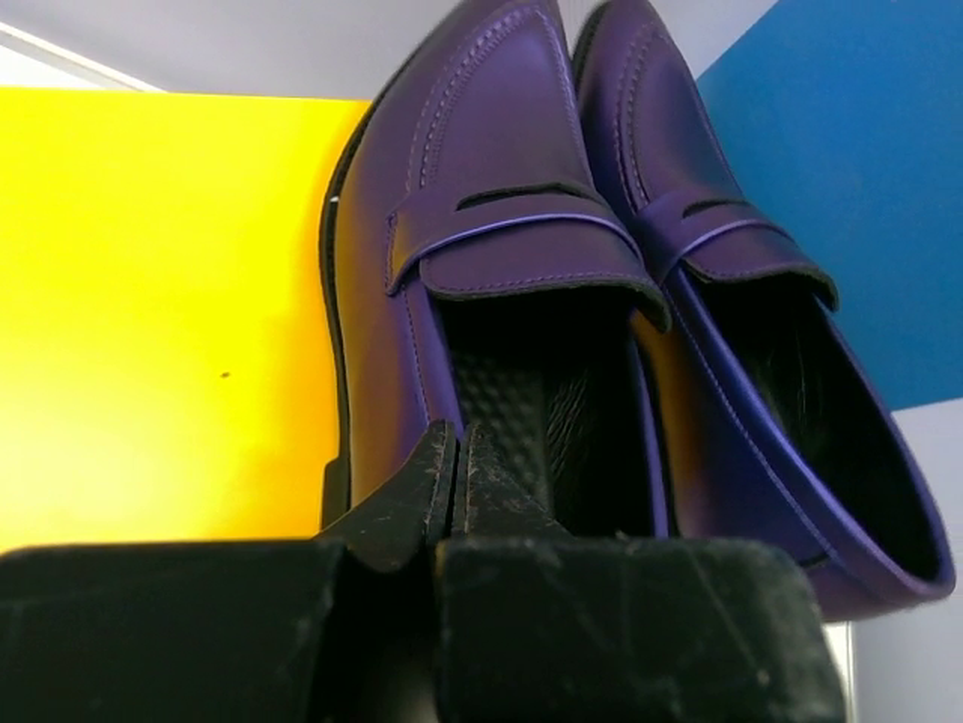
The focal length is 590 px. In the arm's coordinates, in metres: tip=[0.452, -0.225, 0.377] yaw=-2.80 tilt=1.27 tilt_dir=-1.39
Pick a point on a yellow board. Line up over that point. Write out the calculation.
Yellow board: pixel (169, 372)
Going straight down, the gripper lands at: (372, 482)
Offset right in the image: about -0.074 m
Offset up in the image: about 0.034 m
Image right, in the arm's axes = (cos(yaw), sin(yaw)) = (cos(-2.80), sin(-2.80)) = (-0.942, -0.335)
Image up, in the arm's axes = (-sin(yaw), cos(yaw)) = (0.335, -0.942)
Move = offset right * image right + offset up * image up = -0.074 * (-0.942, -0.335) + 0.034 * (0.335, -0.942) = (0.081, -0.007) m
Target = tip + move = (0.452, -0.225) + (0.081, -0.007) = (0.533, -0.232) m
Distance to move = sqrt(0.081^2 + (-0.007)^2) = 0.081 m
Lined up already (within 0.02 m)? 0.081 >= 0.02, so no
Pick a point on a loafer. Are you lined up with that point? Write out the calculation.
Loafer: pixel (483, 279)
Going straight down, the gripper lands at: (372, 482)
Offset right in the image: about 0.007 m
Offset up in the image: about 0.046 m
Image right, in the arm's axes = (cos(yaw), sin(yaw)) = (cos(-2.80), sin(-2.80)) = (-0.942, -0.335)
Image up, in the arm's axes = (-sin(yaw), cos(yaw)) = (0.335, -0.942)
Move = offset right * image right + offset up * image up = 0.007 * (-0.942, -0.335) + 0.046 * (0.335, -0.942) = (0.009, -0.046) m
Target = tip + move = (0.452, -0.225) + (0.009, -0.046) = (0.461, -0.271) m
Distance to move = sqrt(0.009^2 + (-0.046)^2) = 0.047 m
Lined up (within 0.02 m)? 0.047 >= 0.02, so no
